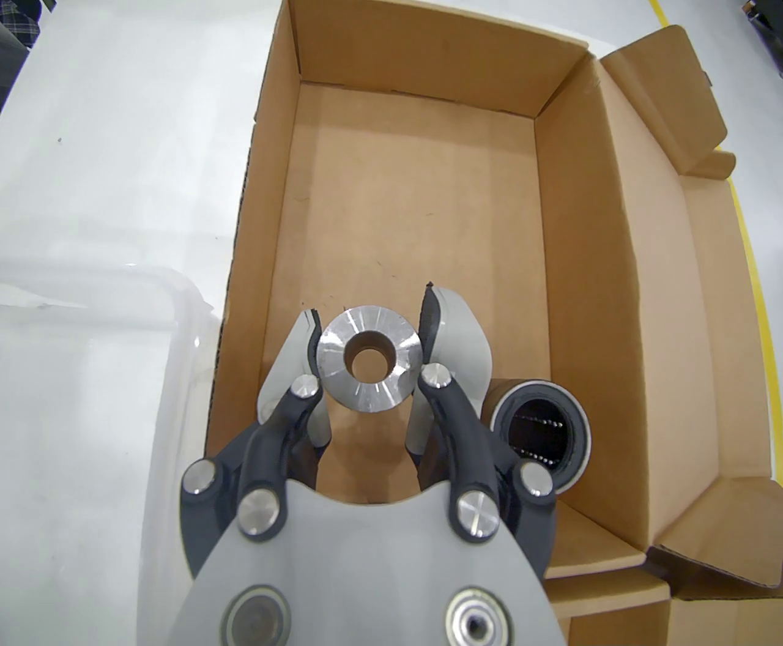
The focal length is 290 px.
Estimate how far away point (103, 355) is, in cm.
18.0
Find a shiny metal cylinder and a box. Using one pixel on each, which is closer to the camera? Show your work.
Shiny metal cylinder: at (359, 328), depth ≈ 11.8 cm
Box: at (474, 155), depth ≈ 23.7 cm
Depths: 11.8 < 23.7
Closer to the camera: shiny metal cylinder
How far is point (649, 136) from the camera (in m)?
0.237
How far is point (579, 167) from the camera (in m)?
0.202
